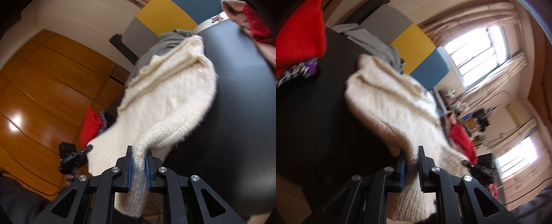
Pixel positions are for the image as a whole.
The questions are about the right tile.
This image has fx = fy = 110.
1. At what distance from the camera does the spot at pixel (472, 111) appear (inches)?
The range from the camera to the spot at pixel (472, 111) is 71.6 inches.
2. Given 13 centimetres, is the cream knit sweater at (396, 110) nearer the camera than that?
No
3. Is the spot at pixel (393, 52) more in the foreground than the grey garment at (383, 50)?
No
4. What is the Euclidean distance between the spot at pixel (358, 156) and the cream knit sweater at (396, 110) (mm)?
The cream knit sweater at (396, 110) lies at a distance from the spot at pixel (358, 156) of about 173 millimetres.
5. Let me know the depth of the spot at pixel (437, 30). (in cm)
The spot at pixel (437, 30) sits 82.6 centimetres from the camera.
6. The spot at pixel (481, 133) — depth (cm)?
The spot at pixel (481, 133) has a depth from the camera of 225.3 centimetres.
